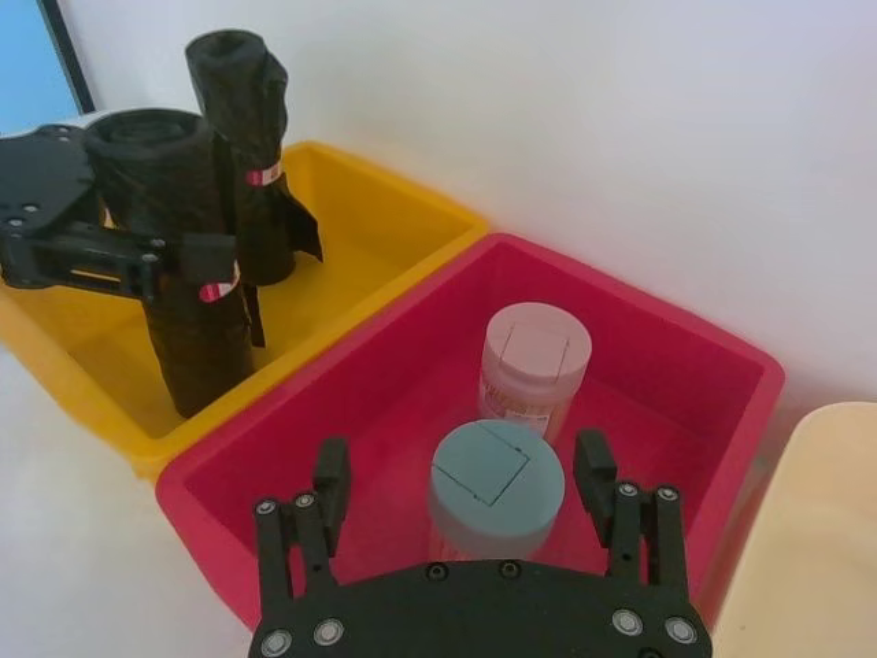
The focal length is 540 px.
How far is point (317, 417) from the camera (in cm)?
25.8
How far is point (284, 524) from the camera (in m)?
0.143
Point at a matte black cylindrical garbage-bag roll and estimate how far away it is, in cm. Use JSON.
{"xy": [239, 78], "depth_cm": 28.5}
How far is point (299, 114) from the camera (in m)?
0.435
